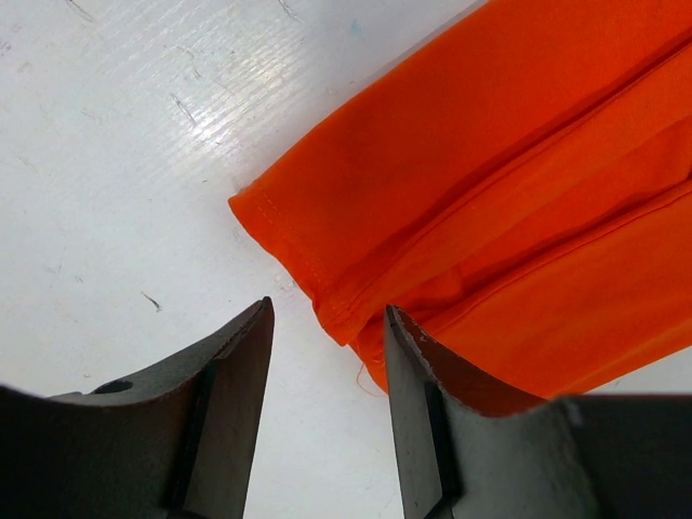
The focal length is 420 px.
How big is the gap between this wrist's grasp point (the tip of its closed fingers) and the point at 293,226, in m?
0.066

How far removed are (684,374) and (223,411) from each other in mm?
310

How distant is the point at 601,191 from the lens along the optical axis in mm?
213

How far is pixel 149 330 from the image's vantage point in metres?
0.241

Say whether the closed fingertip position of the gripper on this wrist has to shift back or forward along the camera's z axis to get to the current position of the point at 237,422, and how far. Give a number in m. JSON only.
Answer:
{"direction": "back", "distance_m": 0.046}

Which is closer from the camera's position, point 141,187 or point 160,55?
point 160,55

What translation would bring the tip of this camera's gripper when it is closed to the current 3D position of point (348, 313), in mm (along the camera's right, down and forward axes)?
(8, 8, 65)

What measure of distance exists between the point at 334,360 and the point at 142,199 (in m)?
0.139

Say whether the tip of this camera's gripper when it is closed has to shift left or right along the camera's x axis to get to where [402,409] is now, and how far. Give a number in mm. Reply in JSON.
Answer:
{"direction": "right", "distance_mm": 20}

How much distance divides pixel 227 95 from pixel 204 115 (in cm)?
1.4

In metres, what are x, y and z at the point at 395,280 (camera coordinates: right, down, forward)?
(0.026, 0.009, 0.214)

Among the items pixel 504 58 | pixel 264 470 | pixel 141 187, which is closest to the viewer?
pixel 504 58

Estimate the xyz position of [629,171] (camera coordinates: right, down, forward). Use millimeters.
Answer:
(142, -45, 209)

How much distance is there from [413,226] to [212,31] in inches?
4.95

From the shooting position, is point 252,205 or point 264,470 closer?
point 252,205

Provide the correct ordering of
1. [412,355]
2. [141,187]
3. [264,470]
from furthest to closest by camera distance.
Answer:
[264,470], [141,187], [412,355]

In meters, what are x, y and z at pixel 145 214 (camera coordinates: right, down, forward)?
(-0.101, -0.024, 0.214)

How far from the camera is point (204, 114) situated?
7.72 inches

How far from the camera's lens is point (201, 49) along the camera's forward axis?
7.29 inches

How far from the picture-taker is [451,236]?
0.210 metres

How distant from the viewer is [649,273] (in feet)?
0.732

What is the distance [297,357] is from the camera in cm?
25.4

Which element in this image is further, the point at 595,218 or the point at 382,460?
the point at 382,460

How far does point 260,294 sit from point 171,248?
0.173 ft

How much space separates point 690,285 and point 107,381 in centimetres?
34.0

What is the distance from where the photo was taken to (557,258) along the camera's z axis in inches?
8.58

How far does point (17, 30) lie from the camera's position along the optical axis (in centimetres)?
17.9
